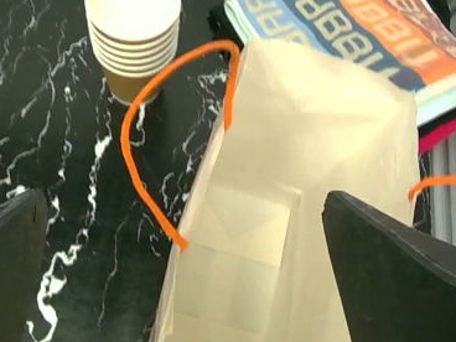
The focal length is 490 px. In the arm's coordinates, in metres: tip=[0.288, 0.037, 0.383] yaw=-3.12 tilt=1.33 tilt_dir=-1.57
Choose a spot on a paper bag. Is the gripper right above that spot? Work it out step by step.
Paper bag: pixel (284, 243)
Going straight down, the gripper lands at: (157, 321)
Error right in the picture: about 0.135 m
Error up in the picture: about 0.080 m
Picture right, in the arm's axes = (cos(yaw), sin(yaw)) = (cos(-3.12), sin(-3.12)) = (-1.000, -0.022)
Picture up, in the arm's axes = (-sin(yaw), cos(yaw)) = (0.022, -1.000)
Move = error right * picture right + error up * picture up = 0.135 * (-1.000, -0.022) + 0.080 * (0.022, -1.000) = (-0.133, -0.083) m
New position = tip + move = (0.288, 0.037) + (-0.133, -0.083) = (0.155, -0.046) m
Distance to move = sqrt((-0.133)^2 + (-0.083)^2) = 0.157 m
Lined up (within 0.02 m)? 0.157 >= 0.02, so no
